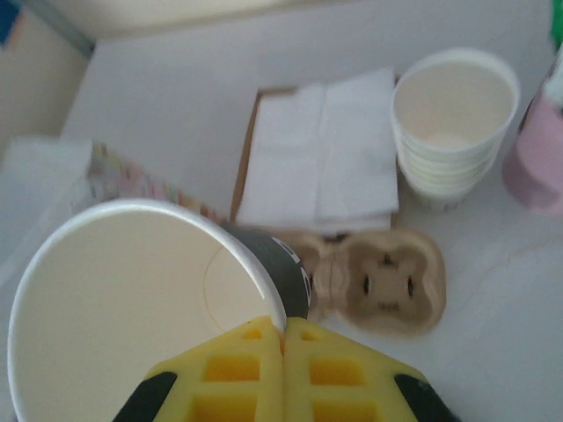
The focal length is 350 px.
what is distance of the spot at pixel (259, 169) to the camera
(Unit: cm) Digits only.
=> 47.7
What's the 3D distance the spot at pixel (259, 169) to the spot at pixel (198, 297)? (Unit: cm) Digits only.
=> 32.7
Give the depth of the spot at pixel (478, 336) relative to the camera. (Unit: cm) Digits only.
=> 36.5
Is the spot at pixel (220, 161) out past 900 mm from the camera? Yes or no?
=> no
